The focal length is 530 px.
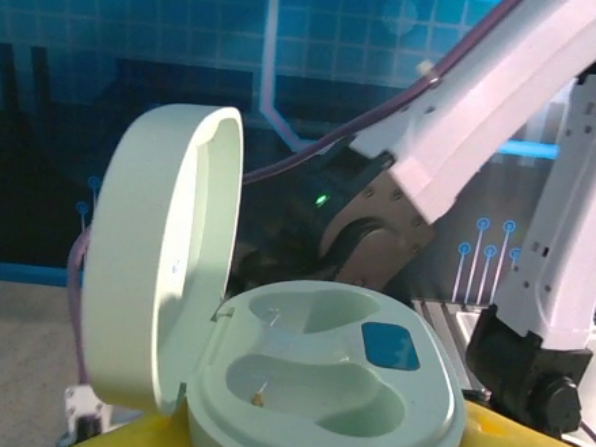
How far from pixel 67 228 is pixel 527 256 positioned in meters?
0.620

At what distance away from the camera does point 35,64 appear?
2.242 ft

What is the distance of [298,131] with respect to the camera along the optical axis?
0.690 meters

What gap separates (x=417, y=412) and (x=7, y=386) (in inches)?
21.90

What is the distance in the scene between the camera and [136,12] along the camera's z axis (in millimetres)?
655

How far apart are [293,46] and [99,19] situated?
24.0 centimetres

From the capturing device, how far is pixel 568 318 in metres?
0.379

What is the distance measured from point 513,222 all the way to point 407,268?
0.516 ft

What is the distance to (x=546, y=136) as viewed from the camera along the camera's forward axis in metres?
0.674

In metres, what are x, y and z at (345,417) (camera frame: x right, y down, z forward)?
(0.007, 0.027, 0.073)

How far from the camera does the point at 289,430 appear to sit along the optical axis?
6.2cm

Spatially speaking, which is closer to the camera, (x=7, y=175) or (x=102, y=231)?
(x=102, y=231)

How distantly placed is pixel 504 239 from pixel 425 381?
700mm

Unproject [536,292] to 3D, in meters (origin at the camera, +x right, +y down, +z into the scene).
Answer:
(0.178, 0.051, 0.384)

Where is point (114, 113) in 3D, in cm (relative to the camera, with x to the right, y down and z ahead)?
(-23.7, -14.2, 69.8)

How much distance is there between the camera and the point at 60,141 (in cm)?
71.6

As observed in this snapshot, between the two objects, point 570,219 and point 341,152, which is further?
point 570,219

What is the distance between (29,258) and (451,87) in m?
0.695

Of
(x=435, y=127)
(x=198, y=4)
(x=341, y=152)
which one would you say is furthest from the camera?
(x=198, y=4)

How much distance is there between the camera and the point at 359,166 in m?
0.298

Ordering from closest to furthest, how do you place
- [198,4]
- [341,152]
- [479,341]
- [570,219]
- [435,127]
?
[435,127], [341,152], [570,219], [479,341], [198,4]

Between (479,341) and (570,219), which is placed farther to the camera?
(479,341)

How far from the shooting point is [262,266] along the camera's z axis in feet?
0.929
